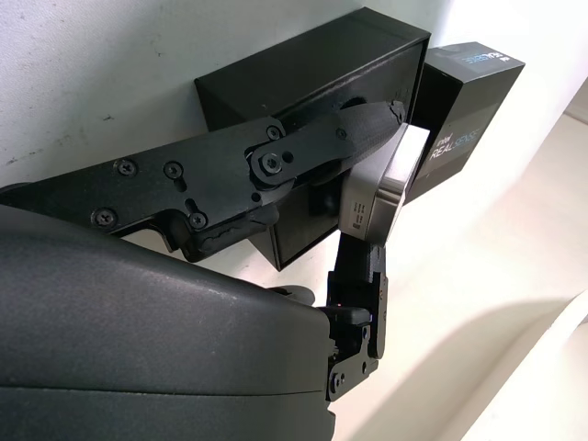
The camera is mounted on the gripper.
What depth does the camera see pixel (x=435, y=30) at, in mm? 212mm from the camera.
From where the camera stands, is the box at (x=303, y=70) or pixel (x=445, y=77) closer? That would be the box at (x=303, y=70).
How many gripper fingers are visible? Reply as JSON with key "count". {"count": 2}
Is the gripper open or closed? The gripper is partly open, with its fingers on either side of a silver object.
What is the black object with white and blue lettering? It is a RealSense product box.
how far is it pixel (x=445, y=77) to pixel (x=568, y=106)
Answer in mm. Looks like 657mm.
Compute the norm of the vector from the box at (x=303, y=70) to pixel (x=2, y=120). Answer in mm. Estimated: 93mm.
